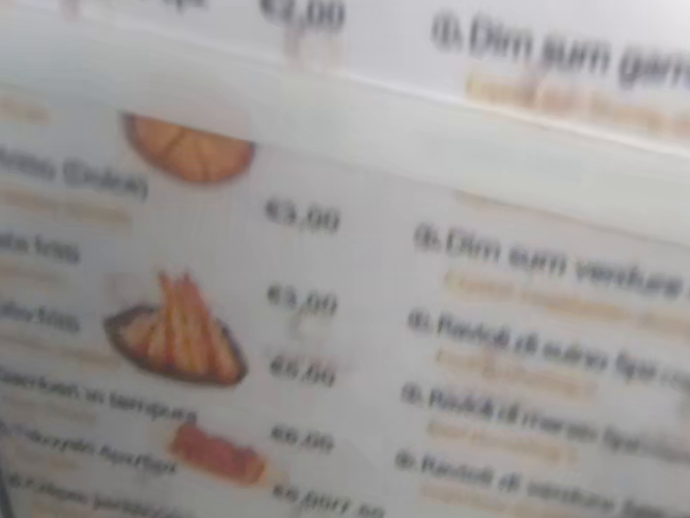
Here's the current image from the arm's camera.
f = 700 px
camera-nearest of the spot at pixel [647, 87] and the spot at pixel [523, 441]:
spot at pixel [647, 87]
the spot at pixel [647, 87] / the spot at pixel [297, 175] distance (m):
0.04
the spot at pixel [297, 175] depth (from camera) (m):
0.08
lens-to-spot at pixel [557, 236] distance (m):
0.08
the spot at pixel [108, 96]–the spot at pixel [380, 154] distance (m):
0.03
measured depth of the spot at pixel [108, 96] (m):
0.08
